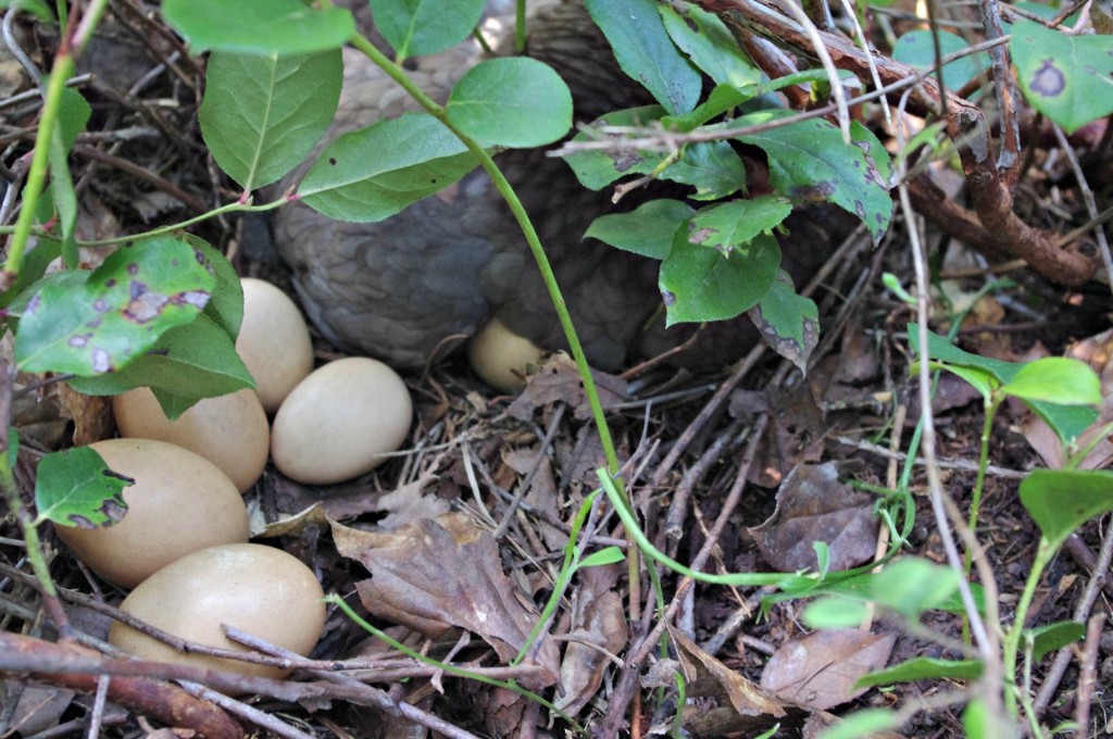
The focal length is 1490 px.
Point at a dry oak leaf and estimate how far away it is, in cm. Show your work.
Position in the image: (446, 585)
Opposite edges: (334, 522), (559, 653)
Span in pixels = sqrt((559 - 334)^2 + (653 - 522)^2) = 260 px
Real span ≈ 6.9 cm
Distance = focal length * real span / span in pixels = 1490 * 6.9 / 260 = 39.5 cm
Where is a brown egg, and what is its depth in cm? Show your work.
Position in the image: (228, 600)
Opposite edges: (112, 625), (324, 596)
Span in pixels = sqrt((324 - 112)^2 + (625 - 596)^2) = 214 px
Real span ≈ 5.4 cm
Distance = focal length * real span / span in pixels = 1490 * 5.4 / 214 = 37.6 cm
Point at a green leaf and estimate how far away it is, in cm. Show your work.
Position in the image: (113, 310)
Opposite edges: (15, 357), (207, 265)
Span in pixels = sqrt((207 - 15)^2 + (357 - 265)^2) = 213 px
Real span ≈ 4.6 cm
Distance = focal length * real span / span in pixels = 1490 * 4.6 / 213 = 32.2 cm
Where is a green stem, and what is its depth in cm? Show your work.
Position in the image: (521, 224)
Opposite edges: (358, 34), (617, 471)
Span in pixels = sqrt((617 - 358)^2 + (471 - 34)^2) = 508 px
Real span ≈ 11.9 cm
Distance = focal length * real span / span in pixels = 1490 * 11.9 / 508 = 34.9 cm
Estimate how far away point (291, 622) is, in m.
0.377
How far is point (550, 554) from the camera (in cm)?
41.9
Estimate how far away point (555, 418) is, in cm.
44.7
